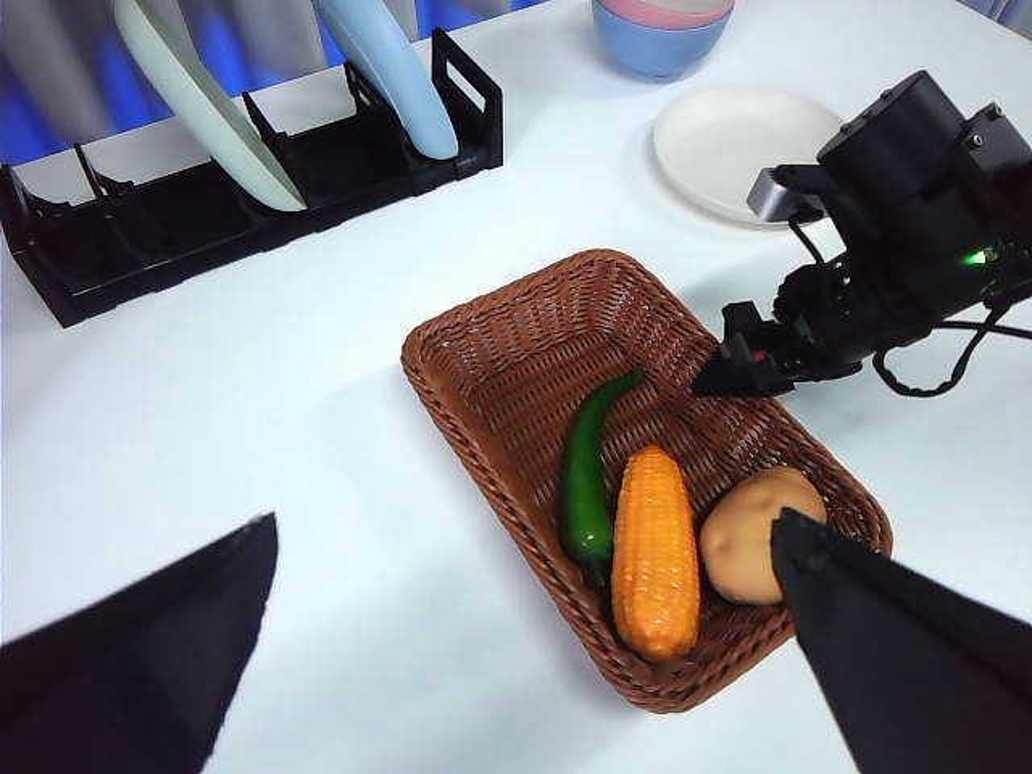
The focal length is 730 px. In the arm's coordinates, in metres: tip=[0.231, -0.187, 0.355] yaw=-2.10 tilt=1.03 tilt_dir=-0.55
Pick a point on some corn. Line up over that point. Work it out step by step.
Corn: pixel (655, 547)
Spot straight below the gripper: below the picture
Error right in the picture ≈ 0.082 m
Error up in the picture ≈ 0.131 m
Picture right, in the arm's axes = (cos(yaw), sin(yaw)) = (cos(-2.10), sin(-2.10)) = (-0.505, -0.863)
Picture up, in the arm's axes = (-sin(yaw), cos(yaw)) = (0.863, -0.505)
Move = error right × picture right + error up × picture up = 0.082 × (-0.505, -0.863) + 0.131 × (0.863, -0.505) = (0.072, -0.137) m
Target = tip + move = (0.231, -0.187) + (0.072, -0.137) = (0.303, -0.324) m
Distance to move = √(0.072² + (-0.137)²) = 0.155 m
Lined up before moving (within 0.02 m)? 0.155 ≥ 0.02, so no
